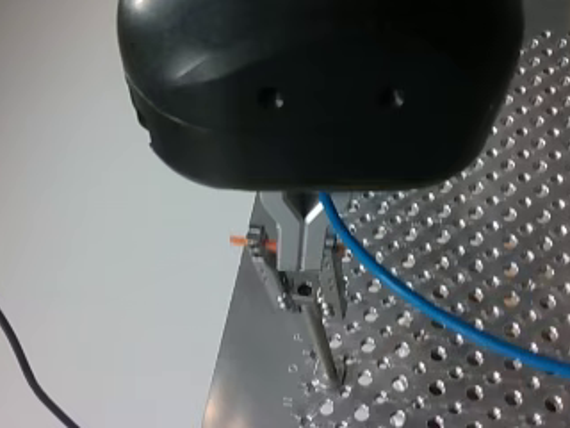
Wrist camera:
quick q: the spot at pixel column 316, row 295 farther from cam than the spot at pixel column 257, row 366? Return JSON. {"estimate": false}
Where along the depth axis is the spot at pixel column 496, row 164, counting from the camera? I need it in inches. Return JSON. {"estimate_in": 15.1}
Compute the depth of the spot at pixel column 97, row 122 in camera coordinates. I need it in inches. Return JSON. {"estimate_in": 19.3}
